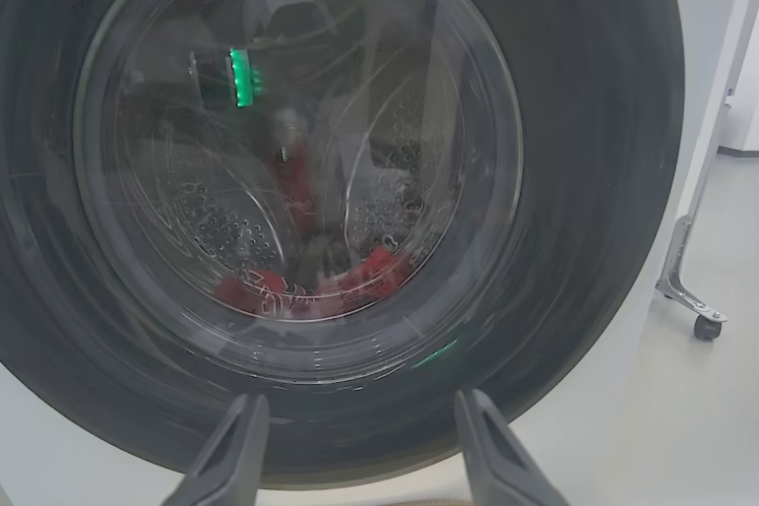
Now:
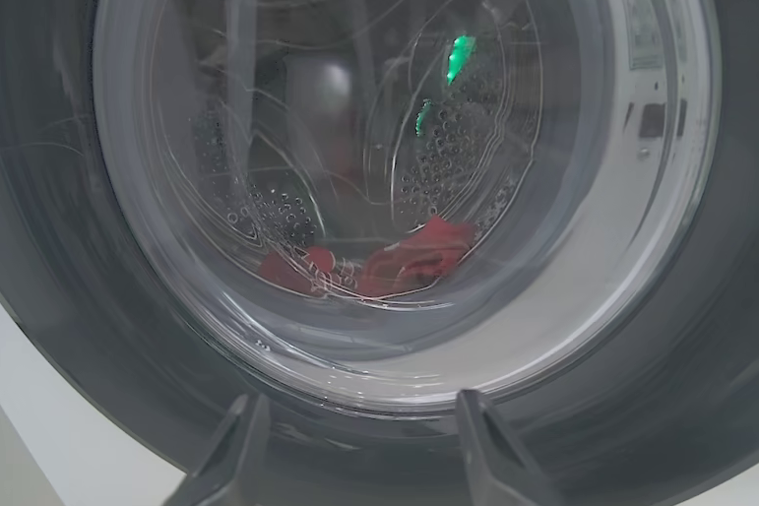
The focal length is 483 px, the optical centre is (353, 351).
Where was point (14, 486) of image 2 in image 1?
out of view
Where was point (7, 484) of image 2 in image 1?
out of view
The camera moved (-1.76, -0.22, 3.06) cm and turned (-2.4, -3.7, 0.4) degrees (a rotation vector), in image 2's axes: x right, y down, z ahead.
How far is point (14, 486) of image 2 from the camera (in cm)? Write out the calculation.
Match in image 1: out of view, so can't triangulate
Depth ≈ 67.0 cm
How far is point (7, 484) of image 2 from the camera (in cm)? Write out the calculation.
Match in image 1: out of view, so can't triangulate
Depth ≈ 67.4 cm
